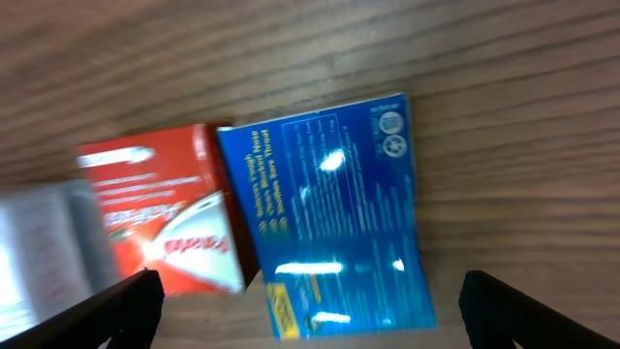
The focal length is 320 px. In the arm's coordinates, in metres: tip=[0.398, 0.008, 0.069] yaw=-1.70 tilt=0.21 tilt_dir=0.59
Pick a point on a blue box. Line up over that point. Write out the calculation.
Blue box: at (320, 163)
Where the gripper would land: (322, 221)
Gap right in the picture ≈ -0.001 m
Gap up in the picture ≈ 0.027 m
Picture right, in the arm's axes = (cos(yaw), sin(yaw)) = (cos(-1.70), sin(-1.70)) = (-0.129, -0.992)
Picture up, in the arm's axes = (-sin(yaw), cos(yaw)) = (0.992, -0.129)
Move = gap right × picture right + gap up × picture up = -0.001 × (-0.129, -0.992) + 0.027 × (0.992, -0.129) = (0.027, -0.002) m
Target = tip + move = (0.398, 0.008) + (0.027, -0.002) = (0.425, 0.006) m
Distance to move = √(0.027² + (-0.002)²) = 0.027 m
Already lined up (within 0.02 m)? 0.027 ≥ 0.02, so no
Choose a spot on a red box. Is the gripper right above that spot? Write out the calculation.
Red box: at (175, 227)
Where the gripper would land: (322, 221)
Gap right in the picture ≈ -0.075 m
Gap up in the picture ≈ -0.009 m
Picture right, in the arm's axes = (cos(yaw), sin(yaw)) = (cos(-1.70), sin(-1.70)) = (-0.129, -0.992)
Picture up, in the arm's axes = (-sin(yaw), cos(yaw)) = (0.992, -0.129)
Move = gap right × picture right + gap up × picture up = -0.075 × (-0.129, -0.992) + (-0.009) × (0.992, -0.129) = (0.001, 0.076) m
Target = tip + move = (0.398, 0.008) + (0.001, 0.076) = (0.399, 0.084) m
Distance to move = √(0.001² + 0.076²) = 0.076 m
Lined up (within 0.02 m)? 0.076 ≥ 0.02, so no
